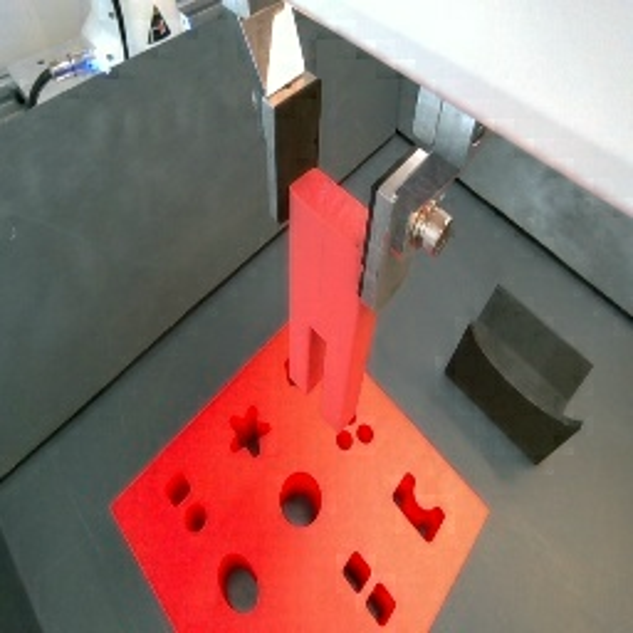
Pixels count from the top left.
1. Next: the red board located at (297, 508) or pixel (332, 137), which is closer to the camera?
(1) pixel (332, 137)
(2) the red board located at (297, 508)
2
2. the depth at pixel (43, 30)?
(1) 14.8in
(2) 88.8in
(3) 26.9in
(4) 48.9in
3
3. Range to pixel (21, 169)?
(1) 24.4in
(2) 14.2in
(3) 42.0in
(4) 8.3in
2
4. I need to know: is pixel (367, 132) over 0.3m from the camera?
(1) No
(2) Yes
2
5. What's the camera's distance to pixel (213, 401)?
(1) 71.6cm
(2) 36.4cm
2
